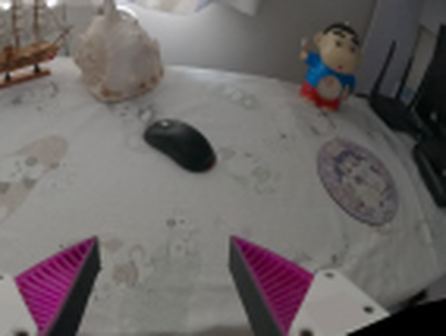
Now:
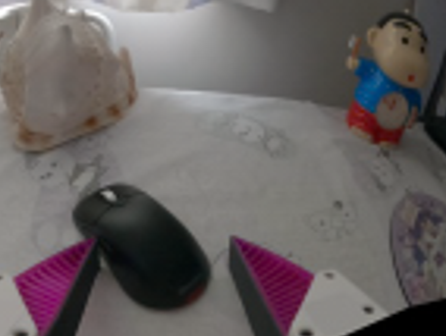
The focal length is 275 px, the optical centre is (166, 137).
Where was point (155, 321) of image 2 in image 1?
[193, 175]
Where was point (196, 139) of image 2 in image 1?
[202, 98]
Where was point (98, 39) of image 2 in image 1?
[147, 37]
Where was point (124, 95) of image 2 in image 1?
[158, 70]
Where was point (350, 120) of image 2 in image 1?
[302, 92]
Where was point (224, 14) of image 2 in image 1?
[219, 13]
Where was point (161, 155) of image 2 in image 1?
[184, 105]
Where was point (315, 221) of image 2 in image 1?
[268, 142]
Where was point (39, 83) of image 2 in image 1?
[118, 63]
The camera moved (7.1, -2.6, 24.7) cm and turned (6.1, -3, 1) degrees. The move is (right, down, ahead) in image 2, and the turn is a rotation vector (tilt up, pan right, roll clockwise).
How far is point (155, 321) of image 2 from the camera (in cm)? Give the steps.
Match in image 1: (193, 175)
Lens distortion: too large to triangulate
Depth ≈ 15.8 cm
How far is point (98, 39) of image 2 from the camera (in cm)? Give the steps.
Match in image 1: (147, 37)
Lens distortion: too large to triangulate
Depth ≈ 32.4 cm
